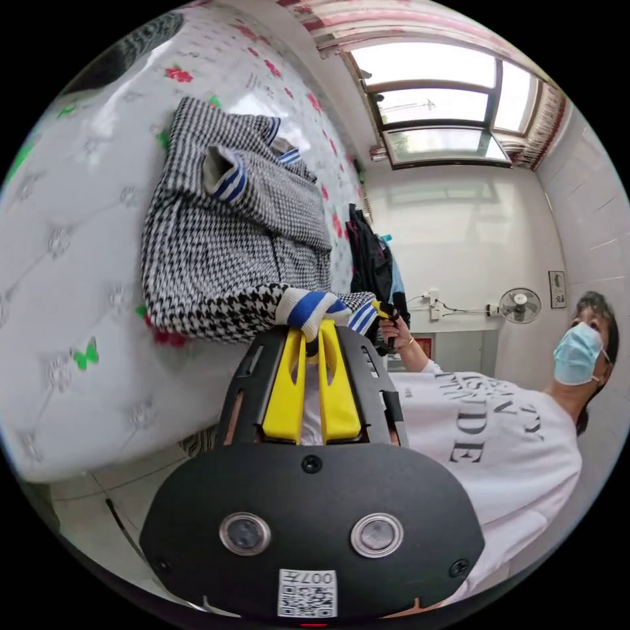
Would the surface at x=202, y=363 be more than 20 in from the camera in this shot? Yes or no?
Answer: no
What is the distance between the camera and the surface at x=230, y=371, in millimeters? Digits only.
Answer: 274
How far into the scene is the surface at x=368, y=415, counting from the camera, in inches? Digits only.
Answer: 2.6
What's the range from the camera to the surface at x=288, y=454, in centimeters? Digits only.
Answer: 4.8
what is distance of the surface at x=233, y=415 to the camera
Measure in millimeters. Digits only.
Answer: 64
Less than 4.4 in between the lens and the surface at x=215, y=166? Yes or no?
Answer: no
